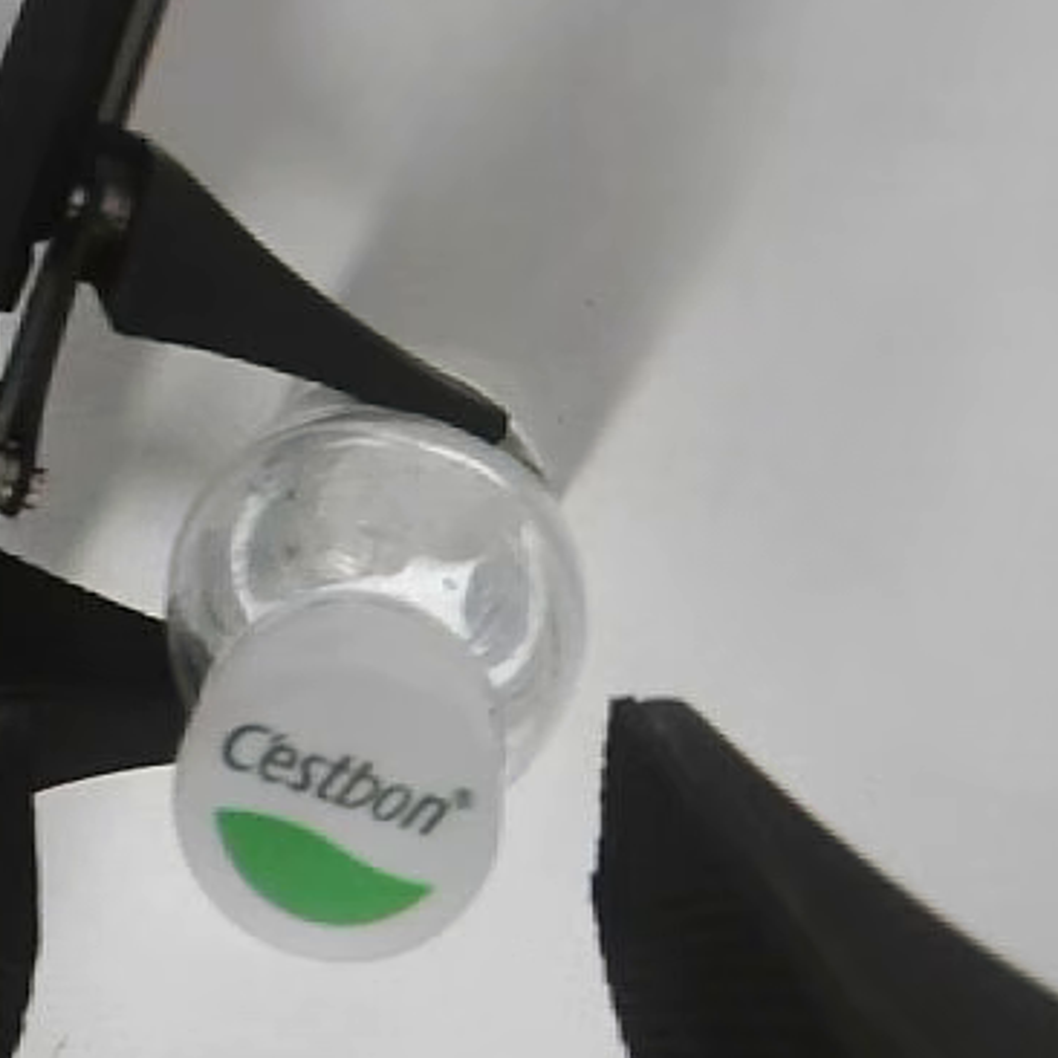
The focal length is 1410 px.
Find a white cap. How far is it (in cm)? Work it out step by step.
Position in the image: (336, 784)
Opposite edges: (338, 596), (338, 958)
Apparent span = 958 - 596 = 362 px
Real span ≈ 3.6 cm
Distance = focal length * real span / apparent span = 1410 * 3.6 / 362 = 14.0 cm
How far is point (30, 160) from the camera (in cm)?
20.1
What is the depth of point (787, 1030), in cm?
8.0
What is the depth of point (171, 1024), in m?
0.342
